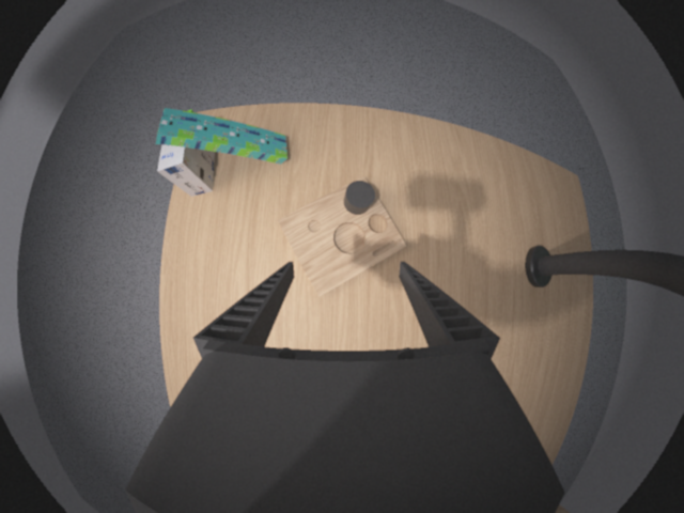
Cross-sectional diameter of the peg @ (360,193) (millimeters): 42
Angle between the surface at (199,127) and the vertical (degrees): 49
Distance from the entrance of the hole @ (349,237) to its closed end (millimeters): 10
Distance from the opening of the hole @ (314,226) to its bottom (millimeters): 5
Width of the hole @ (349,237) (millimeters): 48
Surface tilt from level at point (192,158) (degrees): 90
